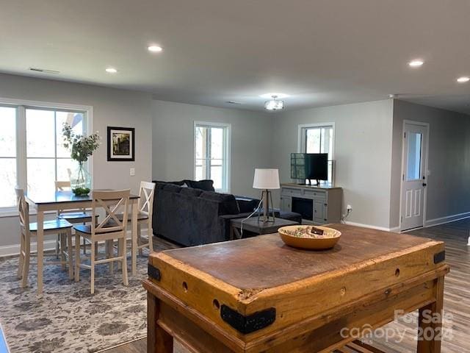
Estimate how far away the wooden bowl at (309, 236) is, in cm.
164.2
